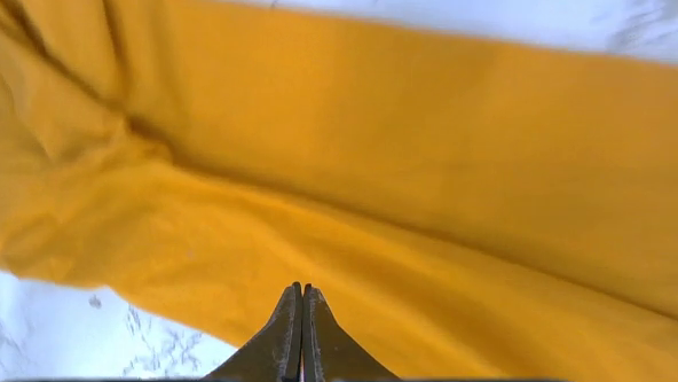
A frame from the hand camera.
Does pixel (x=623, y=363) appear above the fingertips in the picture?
No.
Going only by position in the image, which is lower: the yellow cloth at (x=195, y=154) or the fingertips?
In the image, the fingertips appear lower than the yellow cloth at (x=195, y=154).
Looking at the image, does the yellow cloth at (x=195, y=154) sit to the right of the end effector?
No
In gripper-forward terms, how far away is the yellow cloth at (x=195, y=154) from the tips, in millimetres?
Looks like 134 millimetres.
